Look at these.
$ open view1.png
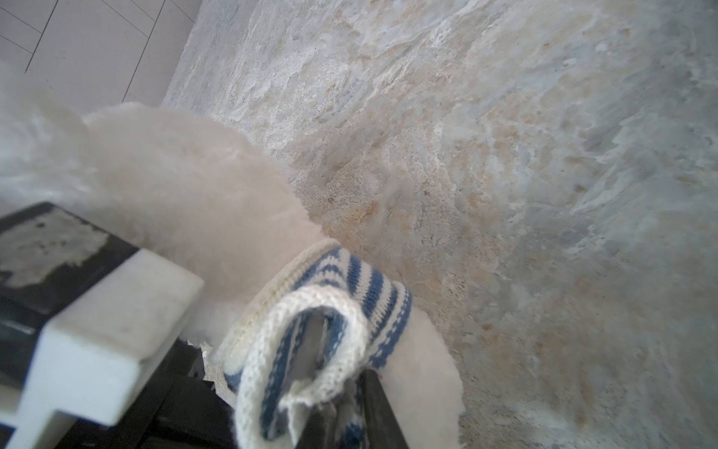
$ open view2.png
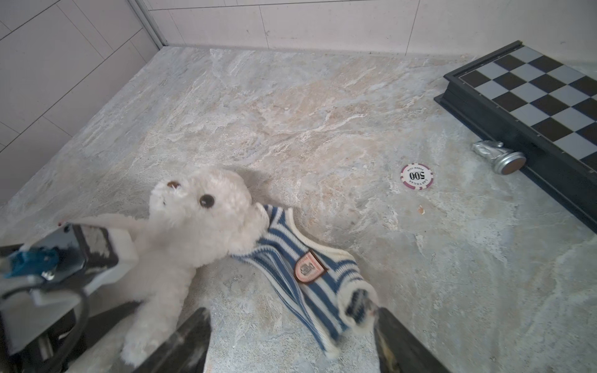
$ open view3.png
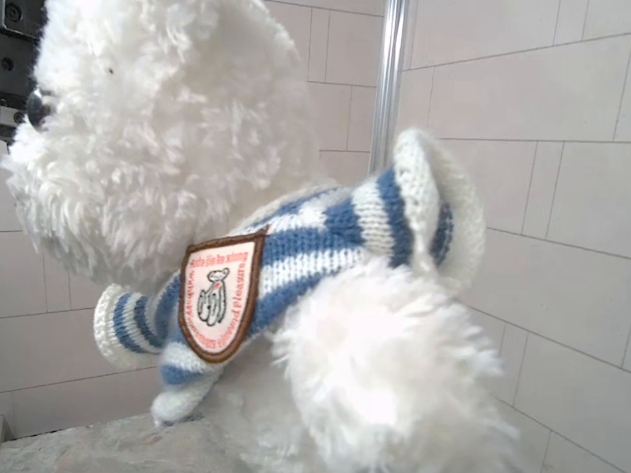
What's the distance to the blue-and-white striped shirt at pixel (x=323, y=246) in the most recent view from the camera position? about 124 millimetres
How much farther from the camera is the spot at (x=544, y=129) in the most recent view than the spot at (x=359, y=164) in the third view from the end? 481 millimetres
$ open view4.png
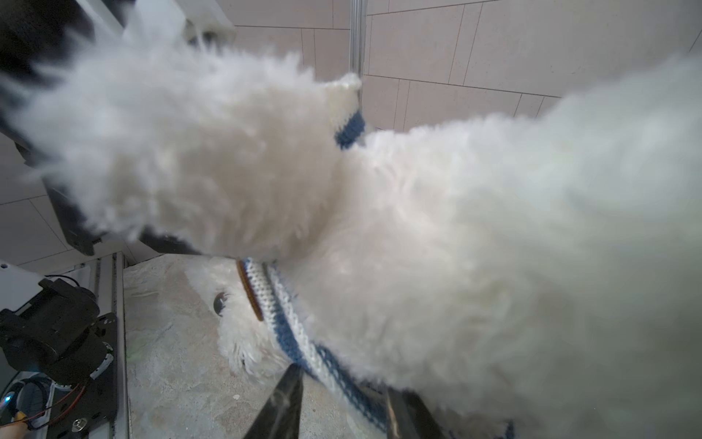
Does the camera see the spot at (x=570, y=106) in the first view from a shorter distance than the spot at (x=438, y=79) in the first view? yep
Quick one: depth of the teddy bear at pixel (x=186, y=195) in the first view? about 85 millimetres
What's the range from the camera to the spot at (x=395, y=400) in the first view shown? about 92 millimetres
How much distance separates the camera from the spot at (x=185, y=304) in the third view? about 138 millimetres
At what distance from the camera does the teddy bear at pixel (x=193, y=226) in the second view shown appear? about 240 millimetres
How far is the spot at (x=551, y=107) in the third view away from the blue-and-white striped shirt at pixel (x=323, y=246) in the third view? about 685 millimetres
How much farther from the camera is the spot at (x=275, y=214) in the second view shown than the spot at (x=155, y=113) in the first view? 196 millimetres
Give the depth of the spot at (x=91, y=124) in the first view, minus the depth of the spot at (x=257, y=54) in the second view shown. -441 millimetres
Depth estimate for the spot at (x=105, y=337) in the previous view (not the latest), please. about 194 millimetres
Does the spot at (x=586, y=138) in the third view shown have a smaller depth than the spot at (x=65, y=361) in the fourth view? nope
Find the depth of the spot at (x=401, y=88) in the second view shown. about 371 millimetres
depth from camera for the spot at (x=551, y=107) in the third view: about 705 millimetres
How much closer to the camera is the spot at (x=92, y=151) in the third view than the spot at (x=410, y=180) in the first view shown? 67 millimetres
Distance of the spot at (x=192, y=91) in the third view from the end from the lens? about 506 millimetres
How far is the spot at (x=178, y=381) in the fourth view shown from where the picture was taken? about 383 millimetres
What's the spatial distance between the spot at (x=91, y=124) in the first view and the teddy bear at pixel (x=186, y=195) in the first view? about 33 millimetres
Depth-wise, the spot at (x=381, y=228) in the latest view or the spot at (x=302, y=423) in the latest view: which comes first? the spot at (x=381, y=228) in the latest view
